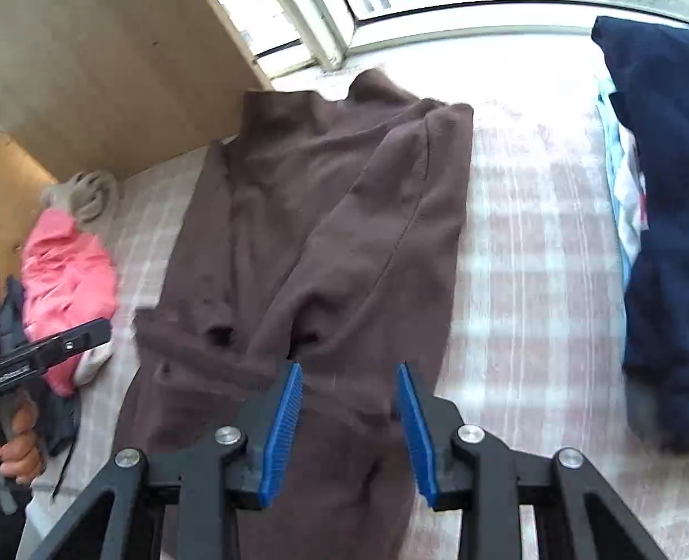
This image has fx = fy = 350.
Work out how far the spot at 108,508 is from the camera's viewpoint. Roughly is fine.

About 51 mm

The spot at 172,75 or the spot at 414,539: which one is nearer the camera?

The spot at 414,539

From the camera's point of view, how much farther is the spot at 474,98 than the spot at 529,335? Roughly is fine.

About 79 mm

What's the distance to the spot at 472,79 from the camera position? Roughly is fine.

About 266 mm

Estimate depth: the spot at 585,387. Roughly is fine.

About 153 mm

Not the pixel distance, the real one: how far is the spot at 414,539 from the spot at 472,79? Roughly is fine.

About 364 mm

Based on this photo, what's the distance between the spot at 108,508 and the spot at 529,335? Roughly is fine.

About 205 mm

